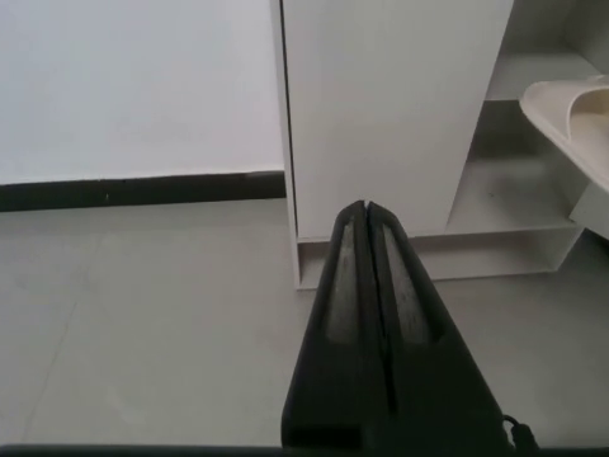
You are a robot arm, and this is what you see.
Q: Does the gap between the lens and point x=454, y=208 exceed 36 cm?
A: Yes
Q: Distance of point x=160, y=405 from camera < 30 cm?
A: No
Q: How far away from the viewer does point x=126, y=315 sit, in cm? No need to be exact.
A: 80
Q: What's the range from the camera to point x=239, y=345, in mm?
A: 757
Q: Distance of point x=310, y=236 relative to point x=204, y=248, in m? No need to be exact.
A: 0.29
